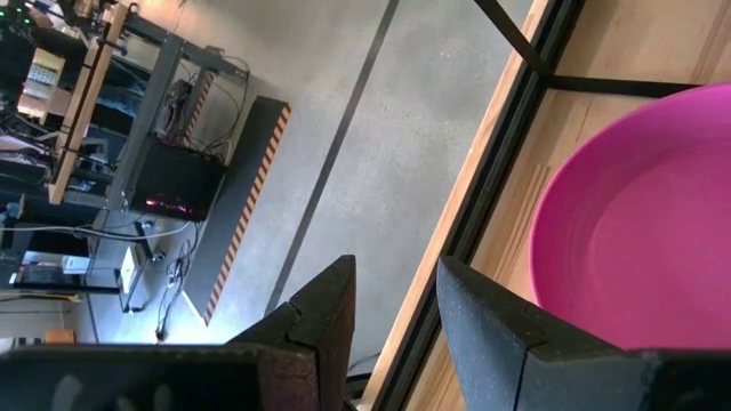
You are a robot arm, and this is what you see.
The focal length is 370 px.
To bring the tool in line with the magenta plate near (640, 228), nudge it right.
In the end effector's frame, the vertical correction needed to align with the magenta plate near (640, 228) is 0.04 m down.
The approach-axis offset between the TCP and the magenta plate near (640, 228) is 0.12 m.
